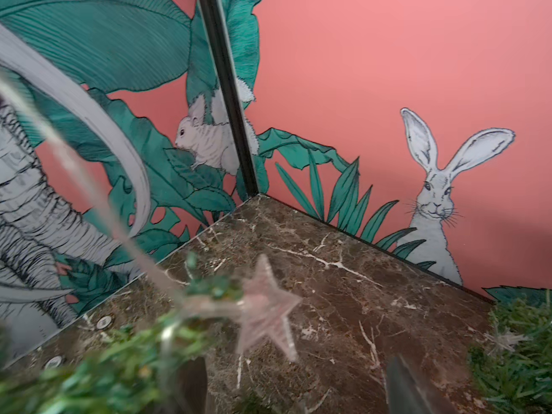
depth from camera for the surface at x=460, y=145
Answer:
437 mm
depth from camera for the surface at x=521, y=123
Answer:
371 mm
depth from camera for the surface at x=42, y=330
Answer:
635 mm
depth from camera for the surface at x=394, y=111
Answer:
488 mm
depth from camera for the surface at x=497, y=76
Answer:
367 mm
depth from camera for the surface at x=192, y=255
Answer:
707 mm
